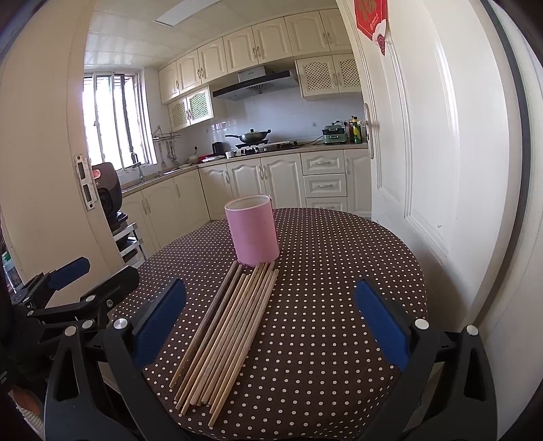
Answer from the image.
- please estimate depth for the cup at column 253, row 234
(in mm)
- 314 millimeters
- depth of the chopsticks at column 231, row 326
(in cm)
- 21.5 centimeters
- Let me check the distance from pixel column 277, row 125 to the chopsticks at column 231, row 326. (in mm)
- 2162 millimeters
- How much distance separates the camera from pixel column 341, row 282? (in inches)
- 10.4 inches
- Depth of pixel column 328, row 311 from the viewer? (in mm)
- 221 millimeters
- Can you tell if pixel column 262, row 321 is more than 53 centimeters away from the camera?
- no
